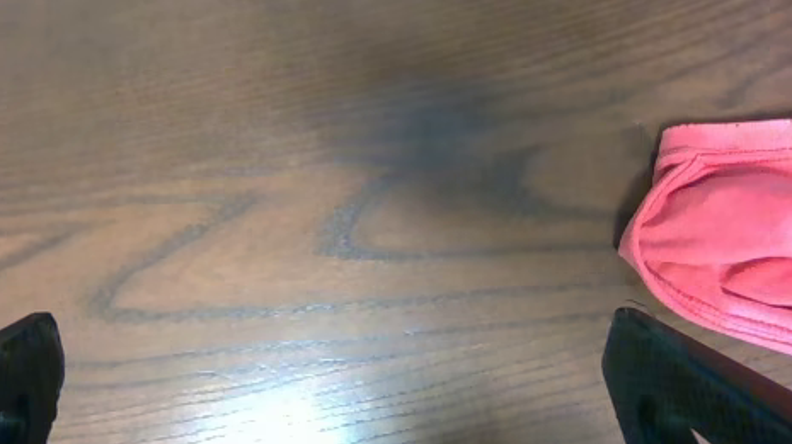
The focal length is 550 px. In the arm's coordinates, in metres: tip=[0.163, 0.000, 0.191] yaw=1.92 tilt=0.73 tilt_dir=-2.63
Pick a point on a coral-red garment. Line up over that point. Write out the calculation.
Coral-red garment: pixel (751, 233)
Going straight down, the gripper lands at: (385, 332)
Offset right in the image: about 0.170 m
Offset up in the image: about 0.046 m
Image right, in the arm's axes = (cos(yaw), sin(yaw)) = (cos(1.92), sin(1.92)) = (-0.342, 0.940)
Image up, in the arm's axes = (-sin(yaw), cos(yaw)) = (-0.940, -0.342)
Move = offset right * image right + offset up * image up = 0.170 * (-0.342, 0.940) + 0.046 * (-0.940, -0.342) = (-0.101, 0.144) m
Goal = tip + move = (0.163, 0.000) + (-0.101, 0.144) = (0.062, 0.144) m
Distance to move = sqrt((-0.101)^2 + 0.144^2) = 0.176 m
Lined up to begin with (within 0.02 m)? 0.176 >= 0.02, so no
